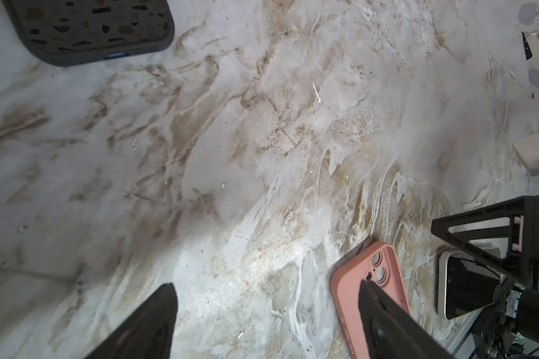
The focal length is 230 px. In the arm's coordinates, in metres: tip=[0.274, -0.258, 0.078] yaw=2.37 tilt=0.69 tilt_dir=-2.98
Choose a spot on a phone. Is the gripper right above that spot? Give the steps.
Phone: pixel (87, 9)
Where the gripper would land: (222, 255)
Offset right in the image ≈ -0.077 m
Offset up in the image ≈ 0.133 m
Image right, in the arm's axes = (cos(yaw), sin(yaw)) = (cos(2.37), sin(2.37)) = (-0.717, 0.697)
Image up, in the arm's axes = (-sin(yaw), cos(yaw)) = (-0.697, -0.717)
Move = offset right × image right + offset up × image up = -0.077 × (-0.717, 0.697) + 0.133 × (-0.697, -0.717) = (-0.037, -0.149) m
Goal = tip + move = (0.274, -0.258) + (-0.037, -0.149) = (0.237, -0.407) m
Length of the move = √((-0.037)² + (-0.149)²) = 0.154 m
Lined up (within 0.02 m)? 0.154 ≥ 0.02, so no
